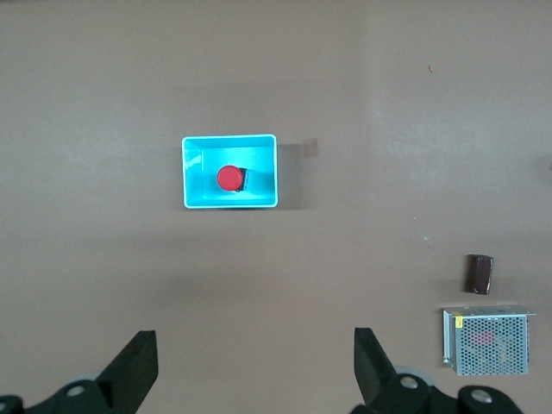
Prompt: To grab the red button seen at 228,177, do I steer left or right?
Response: It's left for the red button seen at 228,177.

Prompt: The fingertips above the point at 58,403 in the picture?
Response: Yes.

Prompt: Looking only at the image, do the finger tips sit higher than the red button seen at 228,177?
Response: No.

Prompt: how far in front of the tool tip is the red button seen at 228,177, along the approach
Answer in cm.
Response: Approximately 34.0 centimetres.

